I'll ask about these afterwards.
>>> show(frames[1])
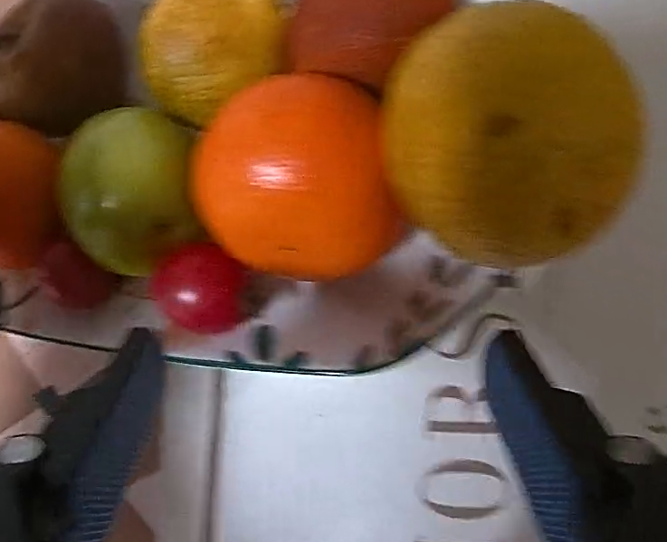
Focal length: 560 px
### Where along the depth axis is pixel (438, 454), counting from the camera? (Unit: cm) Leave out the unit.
17.3

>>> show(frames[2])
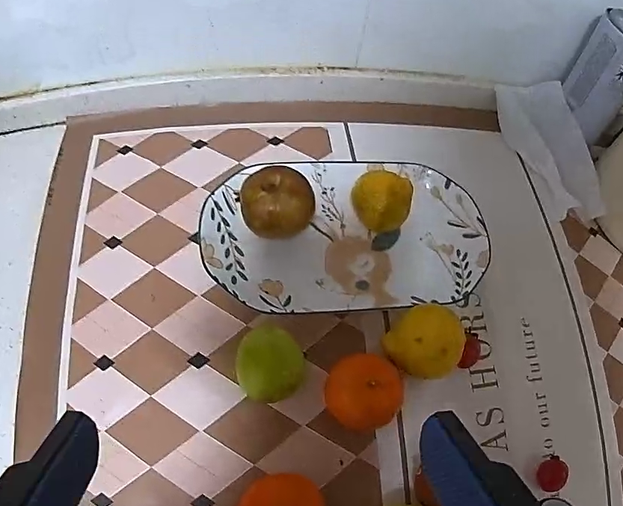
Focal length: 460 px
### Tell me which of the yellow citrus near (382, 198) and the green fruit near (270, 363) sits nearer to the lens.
green fruit

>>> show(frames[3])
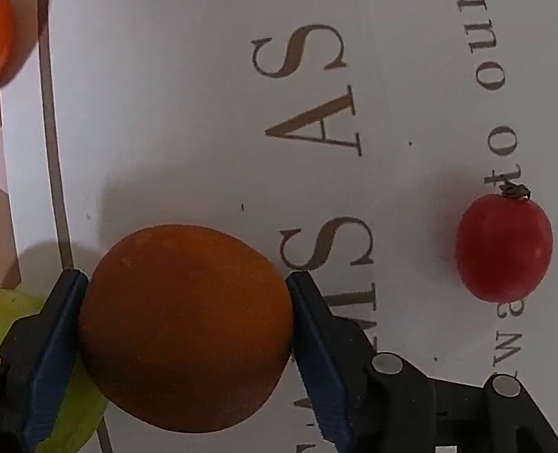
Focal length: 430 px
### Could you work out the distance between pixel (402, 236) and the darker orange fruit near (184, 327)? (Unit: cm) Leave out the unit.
7.2

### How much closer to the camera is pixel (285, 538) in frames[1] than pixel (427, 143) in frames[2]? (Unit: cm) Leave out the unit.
34.6

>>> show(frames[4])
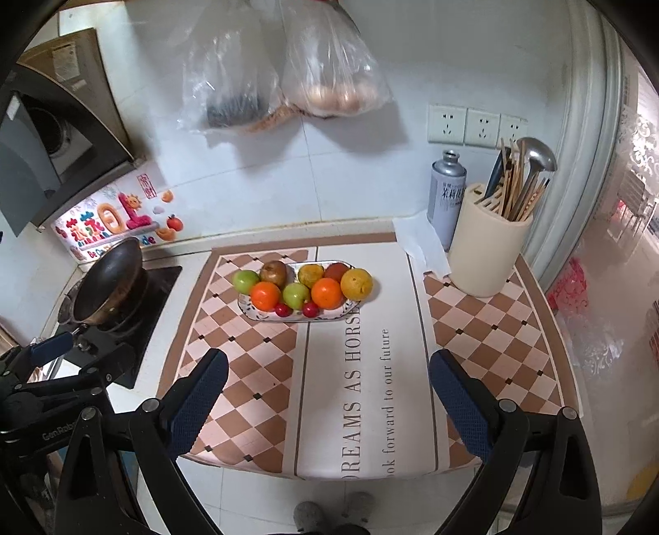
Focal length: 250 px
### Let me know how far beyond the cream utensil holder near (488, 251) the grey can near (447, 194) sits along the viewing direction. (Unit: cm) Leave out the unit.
7.4

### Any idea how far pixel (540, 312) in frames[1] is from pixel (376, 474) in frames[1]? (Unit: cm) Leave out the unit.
7.5

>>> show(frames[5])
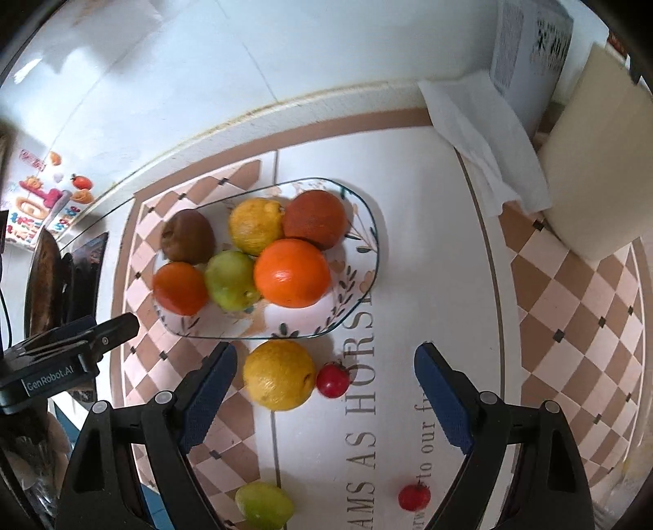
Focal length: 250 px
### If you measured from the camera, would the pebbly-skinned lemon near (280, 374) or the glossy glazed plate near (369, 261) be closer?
pebbly-skinned lemon

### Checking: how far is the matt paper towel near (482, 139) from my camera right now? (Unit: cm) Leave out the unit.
20.8

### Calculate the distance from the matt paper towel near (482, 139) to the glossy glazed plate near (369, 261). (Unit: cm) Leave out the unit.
19.5

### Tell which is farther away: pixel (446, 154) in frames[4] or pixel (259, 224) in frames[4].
pixel (259, 224) in frames[4]

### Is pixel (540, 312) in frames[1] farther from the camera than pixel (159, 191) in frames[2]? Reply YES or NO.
NO

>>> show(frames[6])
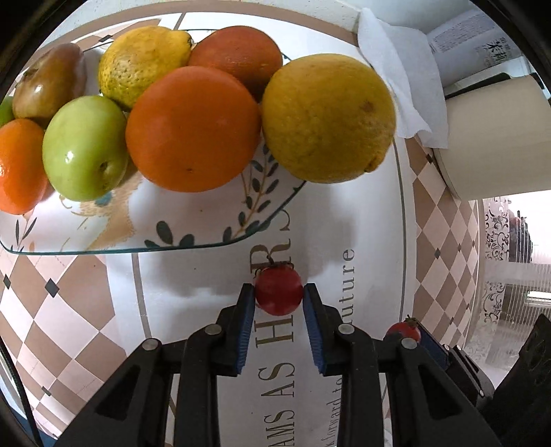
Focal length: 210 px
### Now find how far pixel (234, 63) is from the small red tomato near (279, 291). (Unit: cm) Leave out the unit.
12.3

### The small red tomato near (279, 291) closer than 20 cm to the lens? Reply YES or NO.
YES

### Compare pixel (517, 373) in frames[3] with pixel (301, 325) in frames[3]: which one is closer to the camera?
pixel (301, 325) in frames[3]

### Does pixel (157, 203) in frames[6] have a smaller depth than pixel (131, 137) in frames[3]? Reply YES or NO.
YES

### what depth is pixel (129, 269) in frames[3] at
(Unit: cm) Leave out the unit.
9.8

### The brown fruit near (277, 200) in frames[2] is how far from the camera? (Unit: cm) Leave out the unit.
38.4

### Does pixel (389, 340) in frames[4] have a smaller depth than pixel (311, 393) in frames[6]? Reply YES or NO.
NO

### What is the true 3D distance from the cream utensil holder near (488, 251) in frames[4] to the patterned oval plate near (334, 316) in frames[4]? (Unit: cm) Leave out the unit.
32.4

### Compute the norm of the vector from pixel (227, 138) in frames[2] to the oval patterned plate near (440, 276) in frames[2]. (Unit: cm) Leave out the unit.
27.0

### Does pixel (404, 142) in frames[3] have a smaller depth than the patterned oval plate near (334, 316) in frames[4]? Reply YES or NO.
YES

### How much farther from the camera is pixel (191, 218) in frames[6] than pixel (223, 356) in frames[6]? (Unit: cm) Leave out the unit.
4.0

